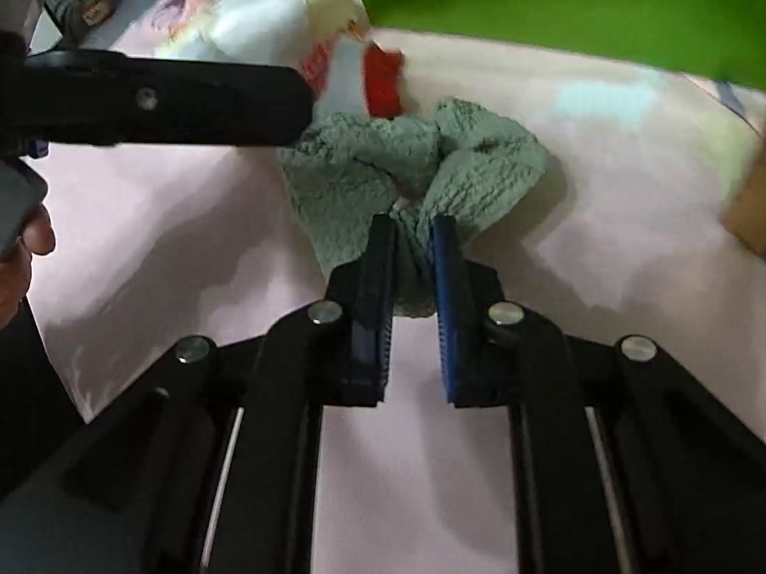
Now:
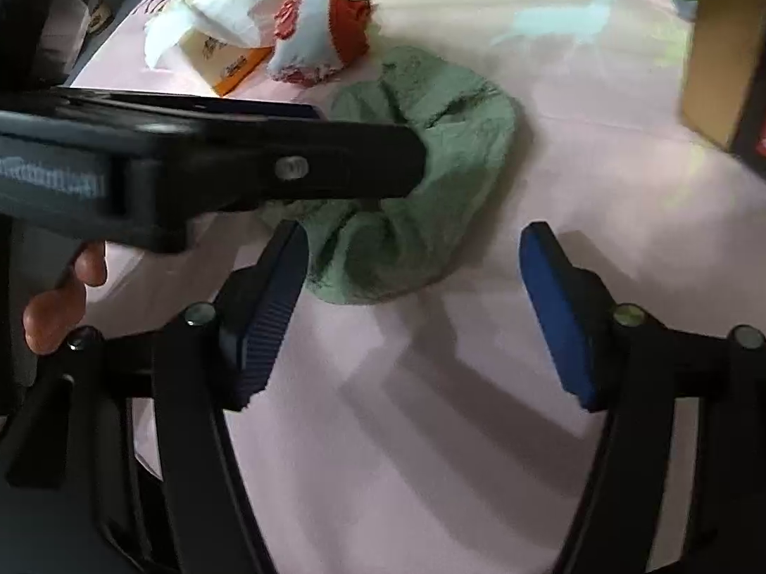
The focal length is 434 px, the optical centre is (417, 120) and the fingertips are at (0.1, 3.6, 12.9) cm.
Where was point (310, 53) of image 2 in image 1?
[341, 112]
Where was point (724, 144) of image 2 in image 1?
[759, 250]
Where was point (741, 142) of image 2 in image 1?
out of view
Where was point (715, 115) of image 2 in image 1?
[758, 225]
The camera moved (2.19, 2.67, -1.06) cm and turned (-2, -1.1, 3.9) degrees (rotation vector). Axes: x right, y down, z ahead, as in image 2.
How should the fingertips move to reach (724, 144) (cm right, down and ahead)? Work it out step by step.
In image 1: (759, 250)
Lens distortion: too large to triangulate
Estimated depth ≈ 12.5 cm
Right of the camera ≈ 10.8 cm
Down from the camera ≈ 0.9 cm
From the fingertips = (right, down, depth) - fingertips = (10.8, 0.9, 12.5) - (0.1, 3.6, 12.9) = (10.7, -2.7, -0.4) cm
Between the fingers? no
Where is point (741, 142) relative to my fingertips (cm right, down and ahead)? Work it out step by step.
In image 1: out of view, so can't triangulate
Estimated depth ≈ 11.6 cm
Right of the camera ≈ 10.9 cm
Down from the camera ≈ 0.8 cm
From the fingertips = (right, down, depth) - fingertips = (10.9, 0.8, 11.6) - (0.1, 3.6, 12.9) = (10.8, -2.8, -1.3) cm
Between the fingers? no
